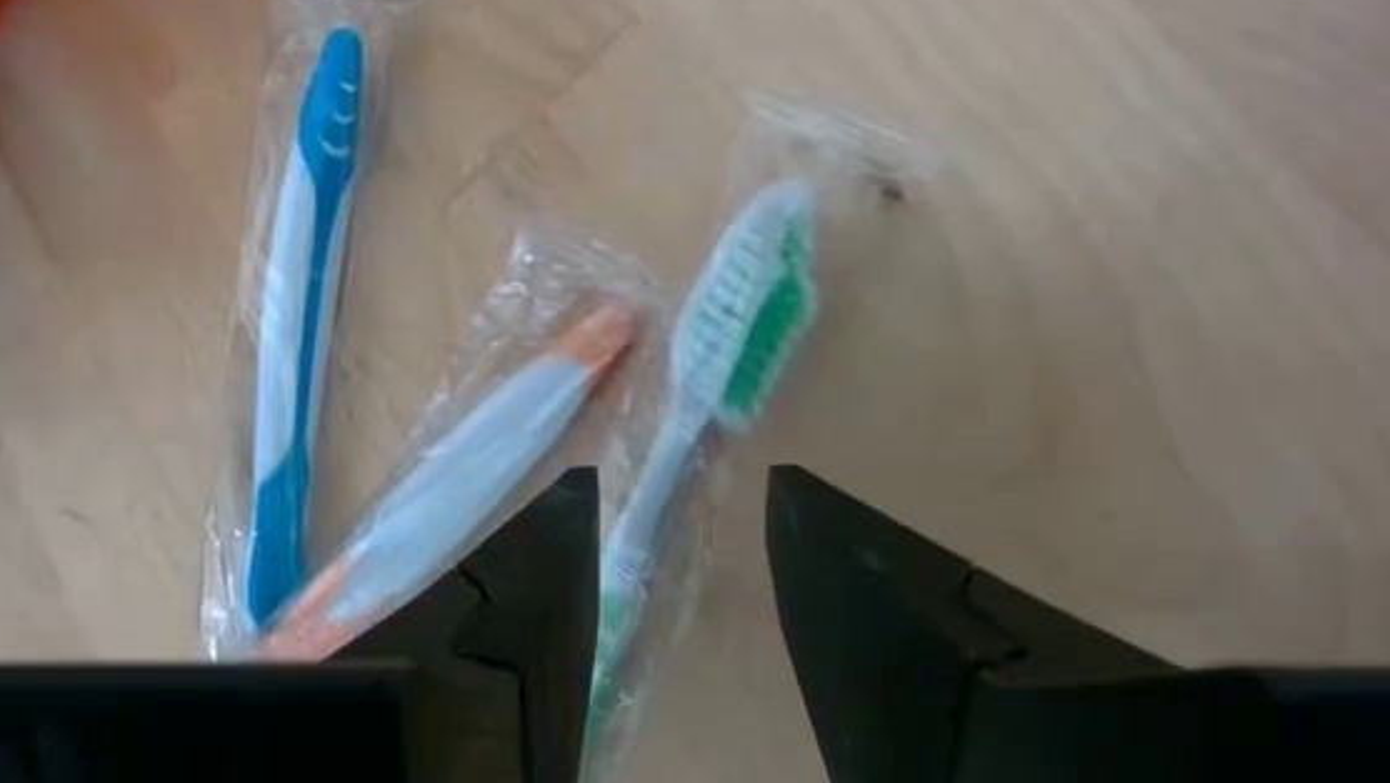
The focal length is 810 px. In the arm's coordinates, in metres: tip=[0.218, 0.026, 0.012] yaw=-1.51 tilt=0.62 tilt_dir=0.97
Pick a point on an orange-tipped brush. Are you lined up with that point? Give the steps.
Orange-tipped brush: pixel (453, 469)
Going straight down, the gripper lands at: (711, 483)
Offset right in the image: about -0.045 m
Offset up in the image: about 0.000 m
Image right, in the arm's axes = (cos(yaw), sin(yaw)) = (cos(-1.51), sin(-1.51)) = (0.061, -0.998)
Image up, in the arm's axes = (-sin(yaw), cos(yaw)) = (0.998, 0.061)
Move = offset right * image right + offset up * image up = -0.045 * (0.061, -0.998) + 0.000 * (0.998, 0.061) = (-0.003, 0.045) m
Target = tip + move = (0.218, 0.026) + (-0.003, 0.045) = (0.215, 0.071) m
Length of the move = sqrt((-0.003)^2 + 0.045^2) = 0.045 m
Lined up (within 0.02 m)? 0.045 >= 0.02, so no
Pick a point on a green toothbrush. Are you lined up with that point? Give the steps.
Green toothbrush: pixel (748, 316)
Going straight down, the gripper lands at: (711, 483)
Offset right in the image: about 0.007 m
Offset up in the image: about 0.024 m
Image right, in the arm's axes = (cos(yaw), sin(yaw)) = (cos(-1.51), sin(-1.51)) = (0.061, -0.998)
Image up, in the arm's axes = (-sin(yaw), cos(yaw)) = (0.998, 0.061)
Move = offset right * image right + offset up * image up = 0.007 * (0.061, -0.998) + 0.024 * (0.998, 0.061) = (0.024, -0.006) m
Target = tip + move = (0.218, 0.026) + (0.024, -0.006) = (0.242, 0.020) m
Length of the move = sqrt(0.024^2 + (-0.006)^2) = 0.025 m
Lined up (within 0.02 m)? 0.025 >= 0.02, so no
